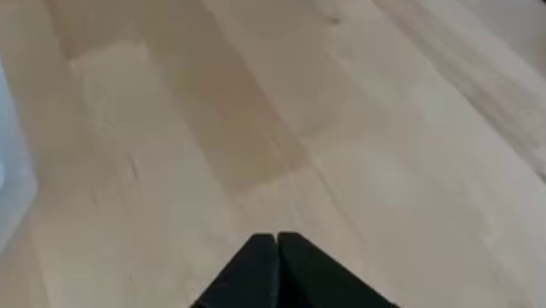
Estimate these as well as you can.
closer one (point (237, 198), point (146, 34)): point (237, 198)
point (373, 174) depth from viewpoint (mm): 286
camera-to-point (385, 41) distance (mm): 344
